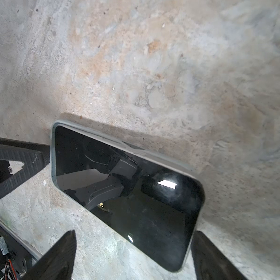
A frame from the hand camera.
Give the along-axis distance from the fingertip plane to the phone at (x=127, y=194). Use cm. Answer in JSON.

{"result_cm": 3.8}

